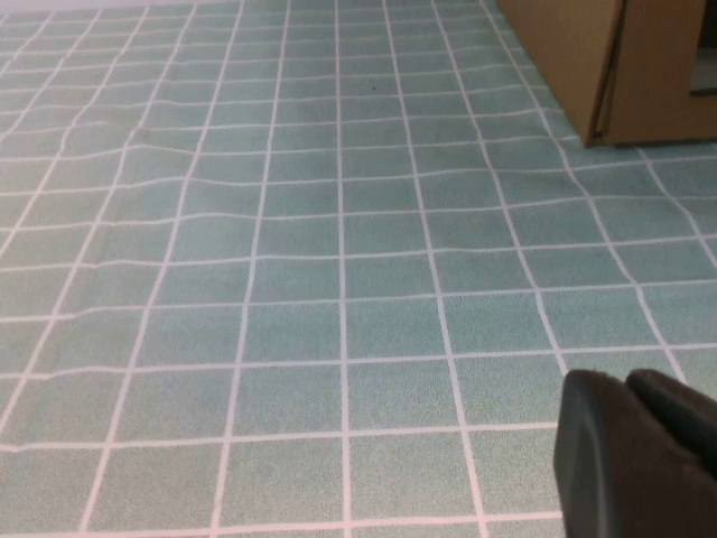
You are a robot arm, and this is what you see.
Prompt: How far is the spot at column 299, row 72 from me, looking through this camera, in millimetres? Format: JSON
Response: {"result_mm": 537}

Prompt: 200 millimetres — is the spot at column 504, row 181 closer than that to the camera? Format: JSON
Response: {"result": false}

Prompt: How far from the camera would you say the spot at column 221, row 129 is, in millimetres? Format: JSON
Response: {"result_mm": 466}

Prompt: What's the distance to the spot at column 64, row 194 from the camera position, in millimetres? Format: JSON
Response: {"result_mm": 410}

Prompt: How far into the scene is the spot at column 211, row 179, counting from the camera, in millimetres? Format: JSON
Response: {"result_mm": 417}

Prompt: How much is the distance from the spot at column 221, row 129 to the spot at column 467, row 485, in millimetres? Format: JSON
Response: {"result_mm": 309}

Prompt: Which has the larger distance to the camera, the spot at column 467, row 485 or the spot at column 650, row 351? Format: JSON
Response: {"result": "spot at column 650, row 351"}

